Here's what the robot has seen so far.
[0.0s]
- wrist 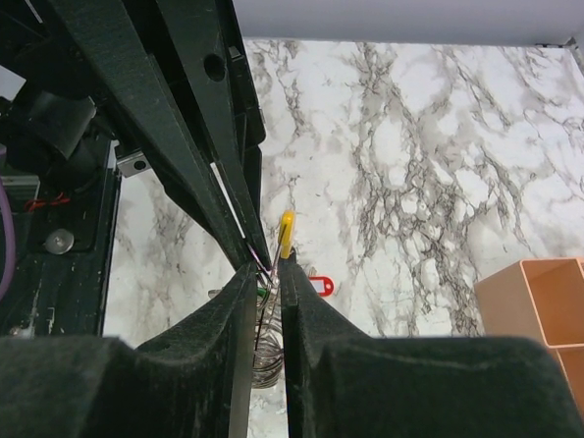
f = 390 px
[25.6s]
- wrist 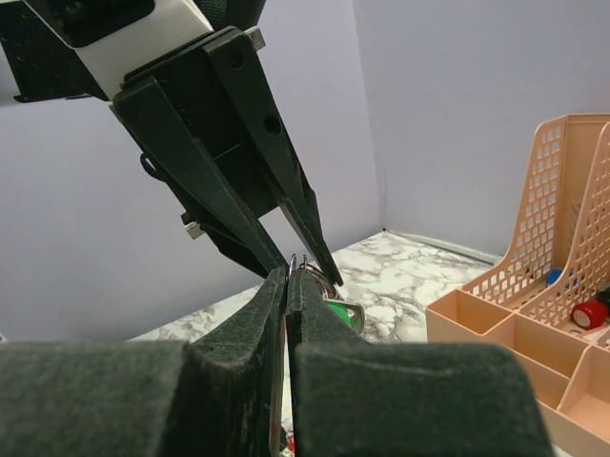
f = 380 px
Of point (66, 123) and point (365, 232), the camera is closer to point (66, 123).
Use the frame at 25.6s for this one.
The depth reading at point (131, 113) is 151 mm.
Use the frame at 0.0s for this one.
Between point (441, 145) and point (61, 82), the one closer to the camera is point (61, 82).
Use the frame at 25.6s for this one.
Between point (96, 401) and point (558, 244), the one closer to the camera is point (96, 401).
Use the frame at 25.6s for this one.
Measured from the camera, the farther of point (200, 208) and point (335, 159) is point (335, 159).
